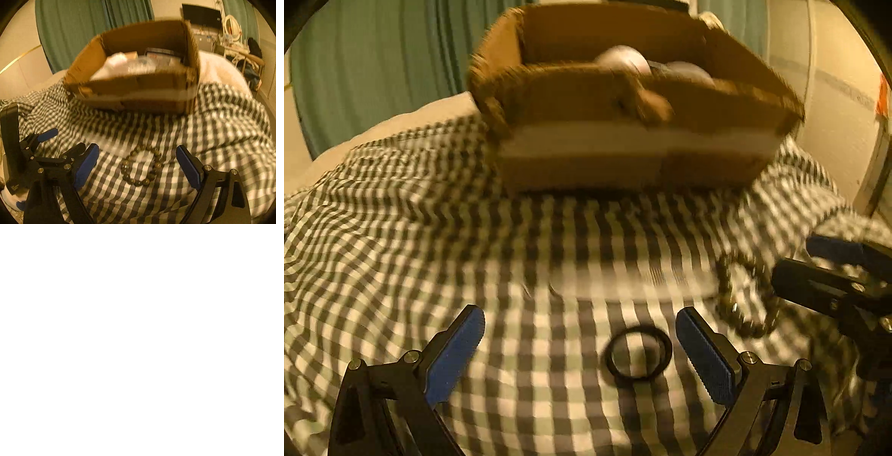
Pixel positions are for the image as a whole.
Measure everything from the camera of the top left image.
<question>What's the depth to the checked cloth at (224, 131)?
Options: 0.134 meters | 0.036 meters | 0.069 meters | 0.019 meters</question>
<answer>0.134 meters</answer>
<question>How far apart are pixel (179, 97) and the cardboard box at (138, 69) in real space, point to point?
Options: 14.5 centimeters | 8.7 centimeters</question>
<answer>8.7 centimeters</answer>
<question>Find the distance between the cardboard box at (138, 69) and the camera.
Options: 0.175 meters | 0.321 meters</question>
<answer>0.175 meters</answer>
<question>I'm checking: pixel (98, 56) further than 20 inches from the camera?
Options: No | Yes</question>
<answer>No</answer>
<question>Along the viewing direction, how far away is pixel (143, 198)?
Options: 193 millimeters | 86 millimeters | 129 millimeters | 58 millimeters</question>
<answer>129 millimeters</answer>
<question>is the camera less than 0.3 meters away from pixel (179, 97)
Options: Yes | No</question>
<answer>Yes</answer>
